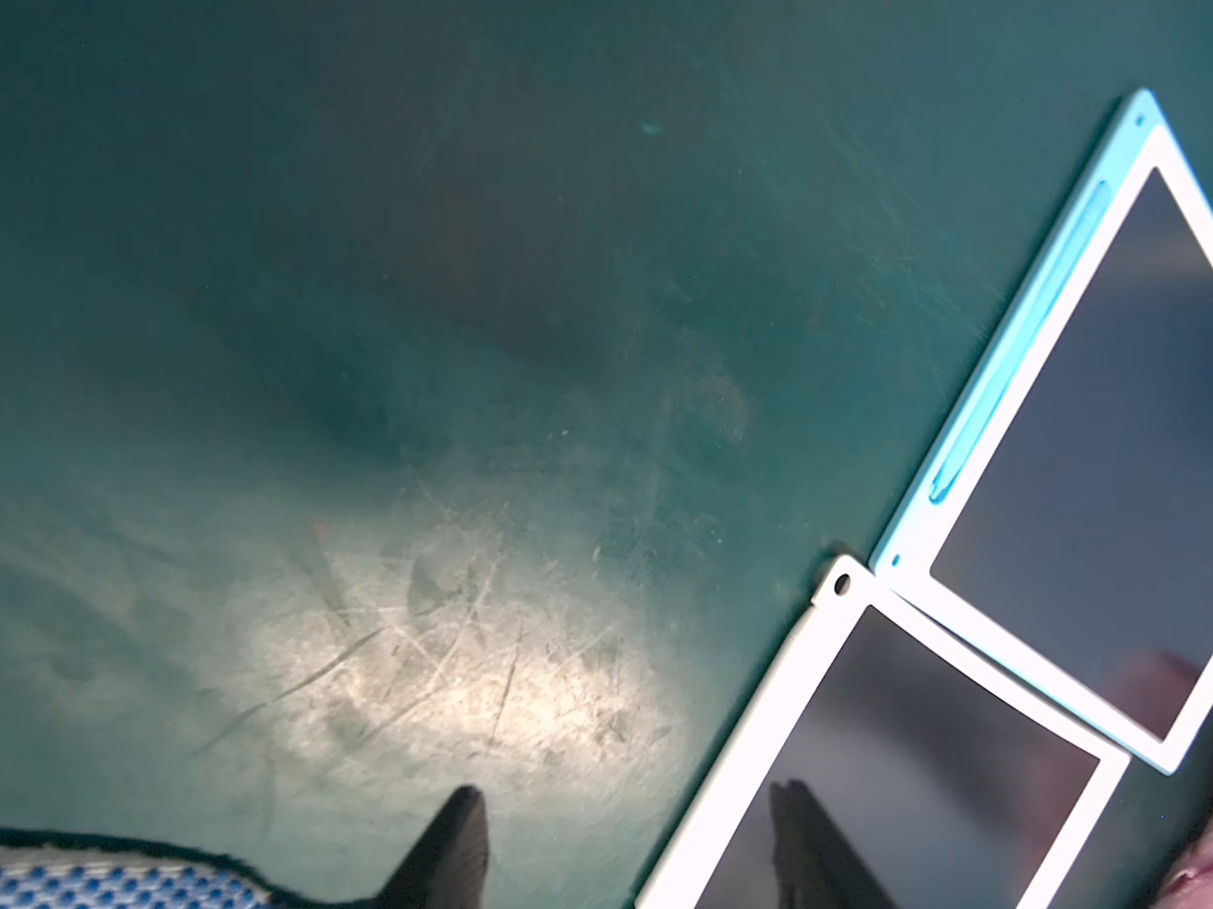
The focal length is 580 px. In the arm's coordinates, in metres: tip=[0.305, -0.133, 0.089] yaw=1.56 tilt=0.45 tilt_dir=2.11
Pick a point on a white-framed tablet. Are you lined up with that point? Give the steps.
White-framed tablet: pixel (1131, 474)
Where the gripper would land: (529, 548)
Error right in the picture ~ 0.264 m
Error up in the picture ~ -0.010 m, ignoring height (the point only appears above the landing spot because of the viewpoint)
Picture right, in the arm's axes = (cos(yaw), sin(yaw)) = (cos(1.56), sin(1.56)) = (0.011, 1.000)
Picture up, in the arm's axes = (-sin(yaw), cos(yaw)) = (-1.000, 0.011)
Move = error right * picture right + error up * picture up = 0.264 * (0.011, 1.000) + (-0.010) * (-1.000, 0.011) = (0.013, 0.264) m
New position = tip + move = (0.305, -0.133) + (0.013, 0.264) = (0.318, 0.131) m
Distance to move = sqrt(0.013**2 + 0.264**2) = 0.264 m
Lined up (within 0.02 m)? 0.264 >= 0.02, so no
